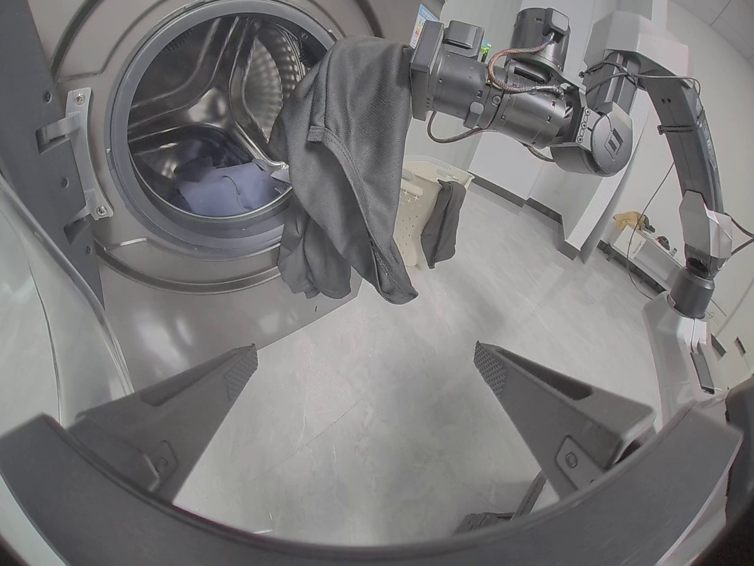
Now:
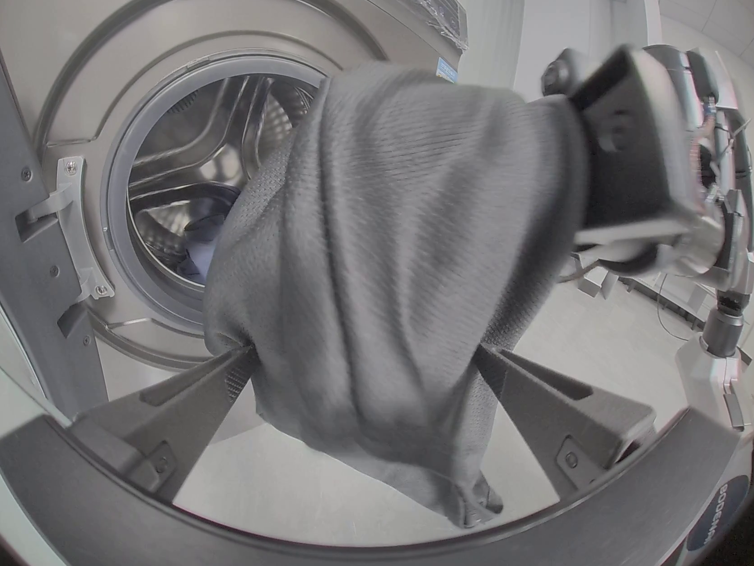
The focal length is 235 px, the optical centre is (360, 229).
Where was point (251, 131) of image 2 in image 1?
[238, 73]
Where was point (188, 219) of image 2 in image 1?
[176, 163]
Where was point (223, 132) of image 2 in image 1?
[210, 77]
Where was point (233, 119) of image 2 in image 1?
[220, 65]
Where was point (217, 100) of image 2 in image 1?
[204, 46]
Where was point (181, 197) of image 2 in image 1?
[170, 140]
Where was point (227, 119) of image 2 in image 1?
[215, 64]
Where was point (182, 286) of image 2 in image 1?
[175, 214]
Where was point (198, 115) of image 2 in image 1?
[187, 61]
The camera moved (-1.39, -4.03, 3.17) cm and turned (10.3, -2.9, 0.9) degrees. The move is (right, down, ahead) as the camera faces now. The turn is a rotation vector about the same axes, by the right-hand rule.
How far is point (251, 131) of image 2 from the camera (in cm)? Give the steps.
Same point in image 1: (238, 73)
Lens distortion: too large to triangulate
Depth ≈ 44.0 cm
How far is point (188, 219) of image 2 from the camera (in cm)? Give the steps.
Same point in image 1: (176, 163)
Lens distortion: too large to triangulate
Depth ≈ 44.0 cm
